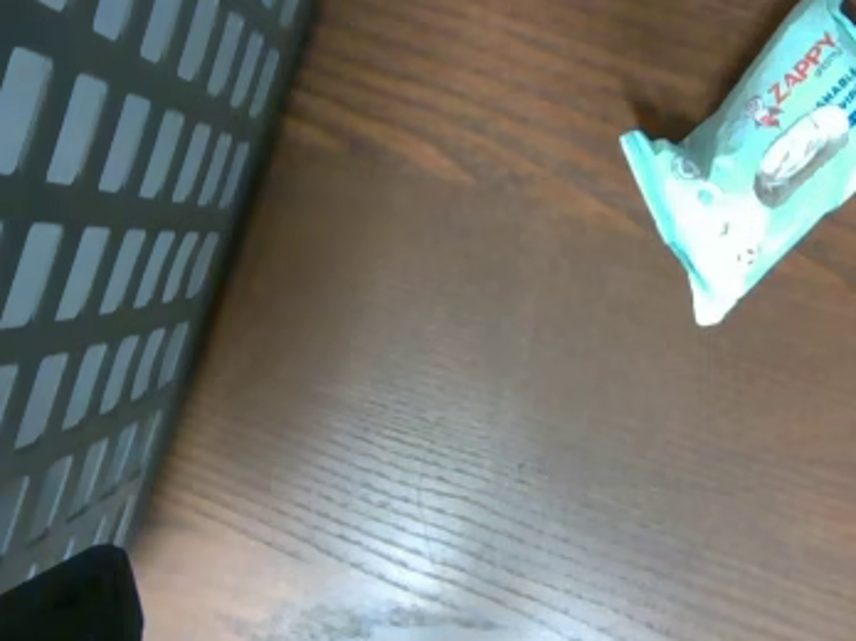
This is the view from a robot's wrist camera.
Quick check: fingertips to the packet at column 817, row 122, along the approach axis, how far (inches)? ~9.0 inches
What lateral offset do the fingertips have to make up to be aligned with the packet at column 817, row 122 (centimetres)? 11.2 centimetres to the right
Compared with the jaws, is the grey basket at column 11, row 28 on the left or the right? Left
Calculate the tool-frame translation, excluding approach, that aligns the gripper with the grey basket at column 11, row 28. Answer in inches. 3.9 inches to the left, 2.1 inches up
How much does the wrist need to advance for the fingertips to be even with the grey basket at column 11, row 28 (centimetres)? ~9.5 centimetres
